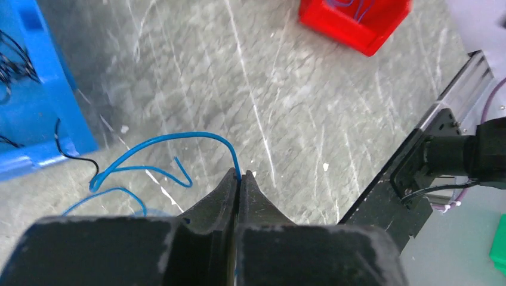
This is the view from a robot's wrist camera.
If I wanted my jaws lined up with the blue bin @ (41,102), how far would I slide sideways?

Looks like 0.169 metres to the left.

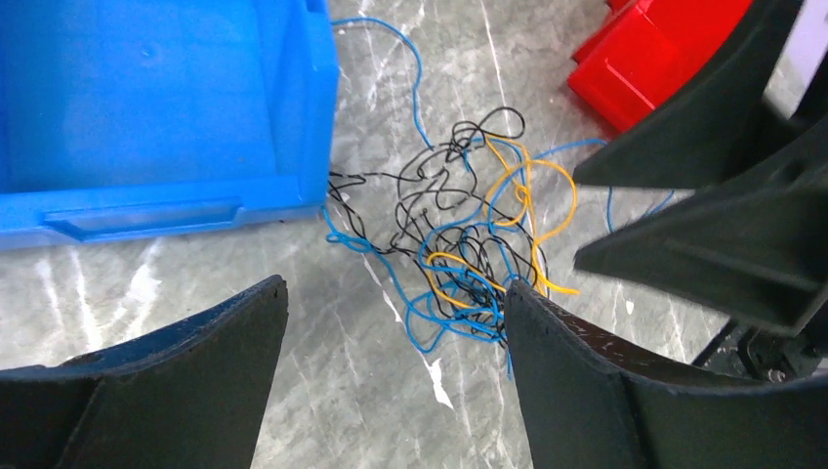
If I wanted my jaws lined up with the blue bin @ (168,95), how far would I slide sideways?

Looks like 0.137 metres to the left.

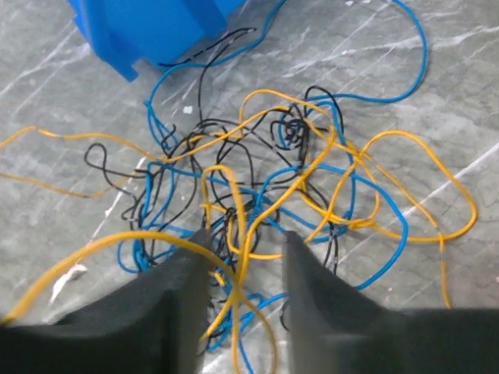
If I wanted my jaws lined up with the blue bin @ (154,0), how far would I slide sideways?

Looks like 0.056 metres to the left.

